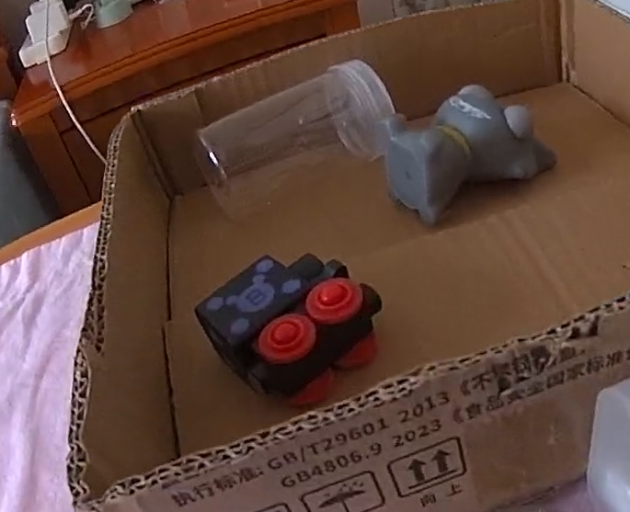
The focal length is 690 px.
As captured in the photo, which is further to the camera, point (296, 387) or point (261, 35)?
point (261, 35)

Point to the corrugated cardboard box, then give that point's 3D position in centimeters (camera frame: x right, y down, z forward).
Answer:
[370,472], at (1.3, 5.5, 16.9)

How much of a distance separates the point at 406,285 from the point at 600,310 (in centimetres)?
12.1

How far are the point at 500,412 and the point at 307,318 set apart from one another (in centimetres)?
8.4

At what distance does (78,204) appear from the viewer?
3.117 ft

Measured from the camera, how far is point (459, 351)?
23.9 cm

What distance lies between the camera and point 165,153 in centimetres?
36.7

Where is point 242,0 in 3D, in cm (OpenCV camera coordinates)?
(-11.2, -35.8, 91.1)

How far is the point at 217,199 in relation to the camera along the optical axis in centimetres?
35.0

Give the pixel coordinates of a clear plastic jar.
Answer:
[287,146]

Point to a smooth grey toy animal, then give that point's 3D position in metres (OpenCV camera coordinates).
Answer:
(462, 164), at (0.062, -0.041, 0.293)

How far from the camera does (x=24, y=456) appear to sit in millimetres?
282

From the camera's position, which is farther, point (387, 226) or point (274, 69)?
point (274, 69)

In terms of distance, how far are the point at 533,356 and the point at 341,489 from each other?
2.38 inches

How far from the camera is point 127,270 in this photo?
0.265 meters

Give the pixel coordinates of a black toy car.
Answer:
(292,325)

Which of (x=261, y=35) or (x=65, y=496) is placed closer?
(x=65, y=496)

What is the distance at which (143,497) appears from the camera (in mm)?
154

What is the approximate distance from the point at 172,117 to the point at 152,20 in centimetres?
67.3

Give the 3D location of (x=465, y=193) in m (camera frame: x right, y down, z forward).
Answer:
(0.069, -0.030, 0.315)

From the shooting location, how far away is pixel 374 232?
31.3 cm
